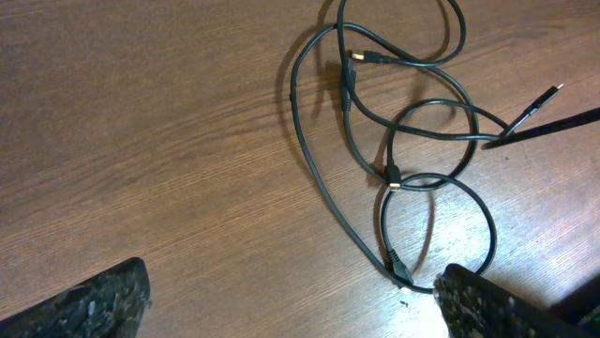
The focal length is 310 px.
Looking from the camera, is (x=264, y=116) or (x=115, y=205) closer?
(x=115, y=205)

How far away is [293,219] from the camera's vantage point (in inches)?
11.60

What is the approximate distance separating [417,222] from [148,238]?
0.265 metres

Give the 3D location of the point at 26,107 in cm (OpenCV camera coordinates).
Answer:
(-23.0, -5.2, 25.3)

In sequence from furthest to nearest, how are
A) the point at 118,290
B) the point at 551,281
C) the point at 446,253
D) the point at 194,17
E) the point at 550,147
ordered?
the point at 550,147, the point at 551,281, the point at 446,253, the point at 194,17, the point at 118,290

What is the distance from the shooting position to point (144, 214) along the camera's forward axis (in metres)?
0.264

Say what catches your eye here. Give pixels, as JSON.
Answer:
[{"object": "cables", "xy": [389, 174]}]

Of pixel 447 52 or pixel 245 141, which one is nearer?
pixel 245 141

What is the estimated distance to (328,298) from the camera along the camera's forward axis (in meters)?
0.293

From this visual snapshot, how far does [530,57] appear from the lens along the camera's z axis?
0.393 m

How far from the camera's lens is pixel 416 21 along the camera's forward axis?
35.8 cm

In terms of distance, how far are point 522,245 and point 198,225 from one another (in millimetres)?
364

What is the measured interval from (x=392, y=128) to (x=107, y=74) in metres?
0.281

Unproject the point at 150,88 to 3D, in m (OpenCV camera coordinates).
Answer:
(-0.138, -0.074, 0.278)

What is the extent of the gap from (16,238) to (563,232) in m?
0.565

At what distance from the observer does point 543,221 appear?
14.37 inches

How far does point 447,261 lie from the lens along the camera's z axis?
32.8 cm

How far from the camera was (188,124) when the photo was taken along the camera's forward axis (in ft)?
0.926
